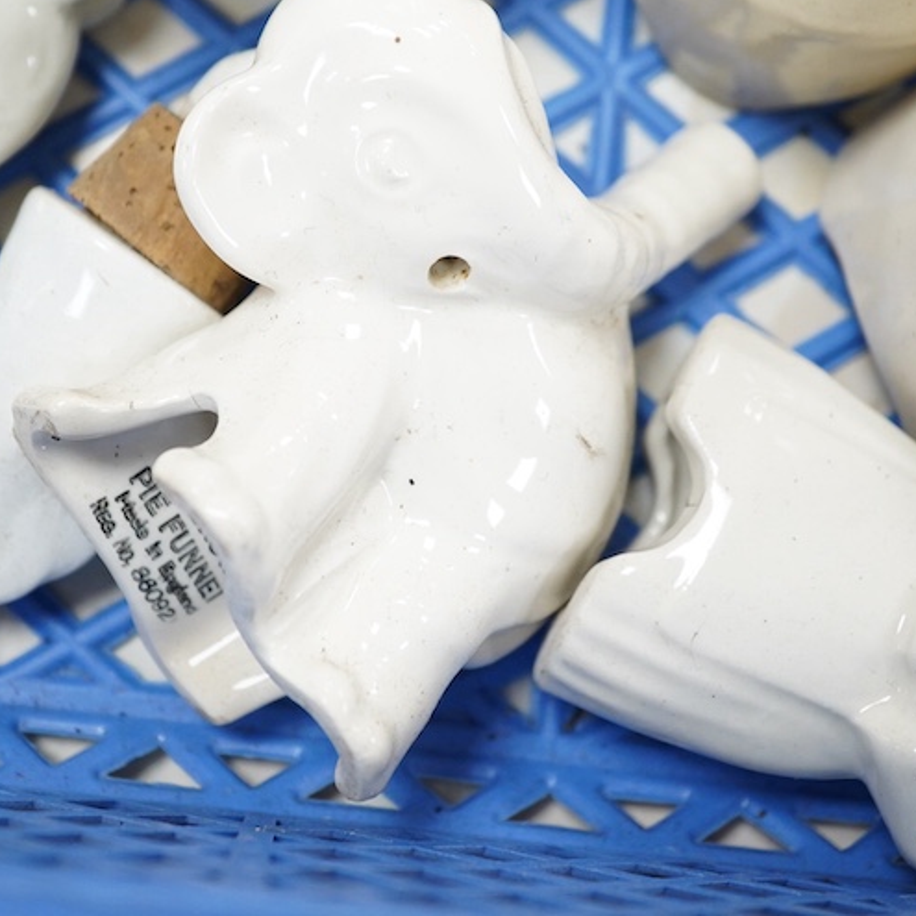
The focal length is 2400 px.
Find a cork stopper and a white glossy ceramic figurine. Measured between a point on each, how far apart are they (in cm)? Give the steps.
Cork stopper: pixel (156, 208), depth ≈ 27.5 cm
White glossy ceramic figurine: pixel (393, 352), depth ≈ 25.7 cm
Gap in the image plane ≈ 3.2 cm
Depth gap = 27.5 - 25.7 = 1.8 cm
Distance = sqrt(gap in the image plane^2 + depth gap^2) = sqrt(3.2^2 + 1.8^2) = 3.7 cm
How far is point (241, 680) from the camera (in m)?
0.280
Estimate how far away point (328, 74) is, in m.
0.252
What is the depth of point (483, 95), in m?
0.251
